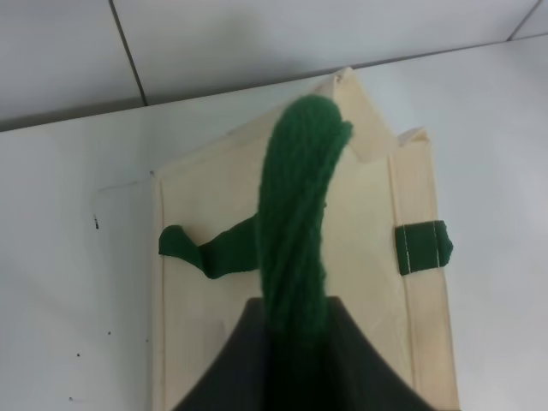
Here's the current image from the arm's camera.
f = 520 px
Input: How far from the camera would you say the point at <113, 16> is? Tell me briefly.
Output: It's 45.7 cm away.
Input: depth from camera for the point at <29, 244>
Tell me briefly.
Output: Maybe 47.7 cm.
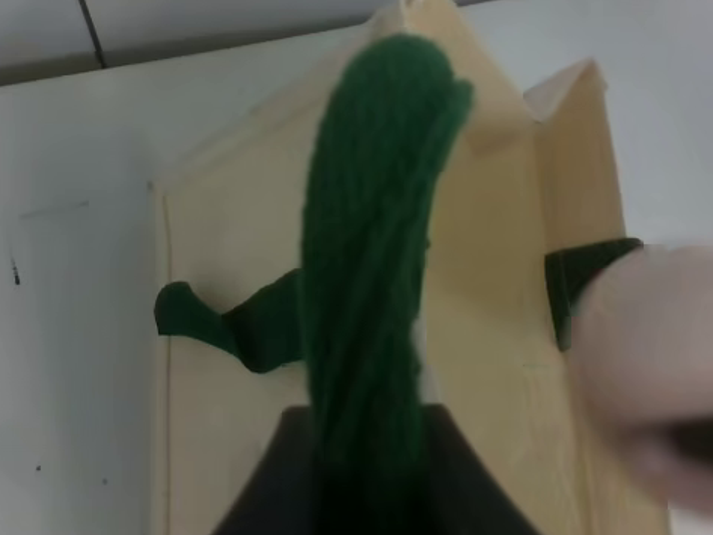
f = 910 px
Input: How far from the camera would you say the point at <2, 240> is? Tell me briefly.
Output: It's 48.8 cm away.
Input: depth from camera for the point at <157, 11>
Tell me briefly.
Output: Maybe 54.9 cm.
